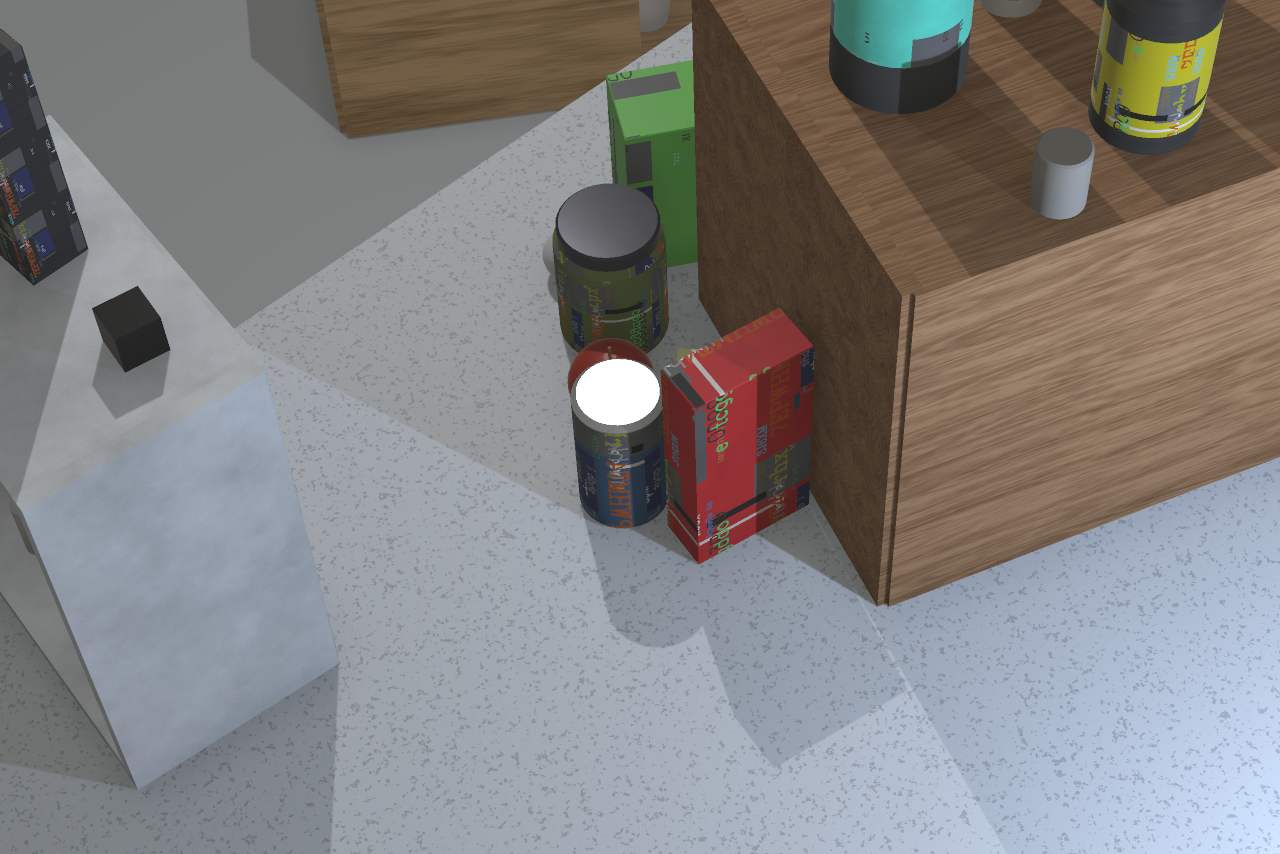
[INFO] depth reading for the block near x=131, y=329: 1.4 m.
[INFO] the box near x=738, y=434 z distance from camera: 1.6 m.
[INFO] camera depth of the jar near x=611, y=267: 1.7 m.
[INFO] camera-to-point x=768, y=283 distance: 1.7 m.
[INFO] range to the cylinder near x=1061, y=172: 1.4 m.
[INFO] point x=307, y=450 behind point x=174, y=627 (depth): 0.3 m.
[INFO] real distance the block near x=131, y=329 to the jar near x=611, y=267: 0.4 m.
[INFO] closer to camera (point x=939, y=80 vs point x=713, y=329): Point x=939, y=80.
